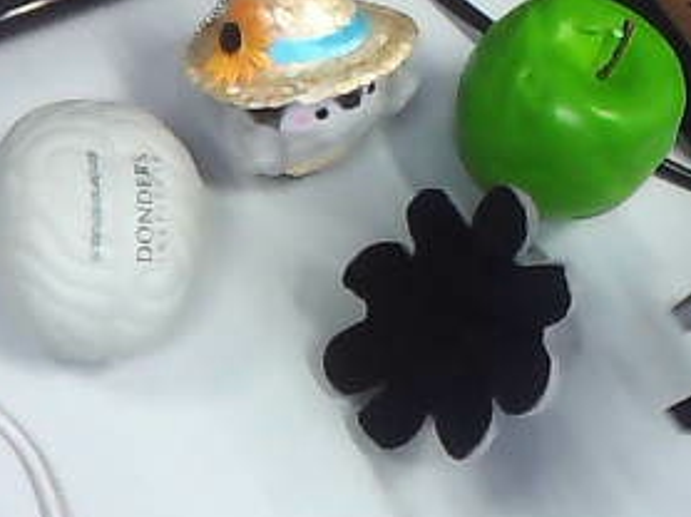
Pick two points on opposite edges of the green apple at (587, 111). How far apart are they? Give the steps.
Real span ≈ 7.6 cm
Endpoints: (473, 57), (668, 150)
Span in pixels = sqrt((668 - 473)^2 + (150 - 57)^2) = 216 px
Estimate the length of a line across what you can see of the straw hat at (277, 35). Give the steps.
Real span ≈ 4.9 cm
Endpoints: (224, 2), (357, 85)
Span in pixels = sqrt((357 - 224)^2 + (85 - 2)^2) = 157 px
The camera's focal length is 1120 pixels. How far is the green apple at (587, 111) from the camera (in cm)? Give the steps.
Depth = focal length * real span / span in pixels = 1120 * 7.6 / 216 = 39.4 cm
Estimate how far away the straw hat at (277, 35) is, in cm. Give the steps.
Depth = focal length * real span / span in pixels = 1120 * 4.9 / 157 = 35.0 cm
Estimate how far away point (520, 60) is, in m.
0.380
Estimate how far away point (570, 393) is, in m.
0.398
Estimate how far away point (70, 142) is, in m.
0.303
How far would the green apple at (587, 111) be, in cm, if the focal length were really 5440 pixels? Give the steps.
Depth = focal length * real span / span in pixels = 5440 * 7.6 / 216 = 191.4 cm
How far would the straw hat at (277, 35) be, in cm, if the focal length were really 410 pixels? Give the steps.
Depth = focal length * real span / span in pixels = 410 * 4.9 / 157 = 12.8 cm
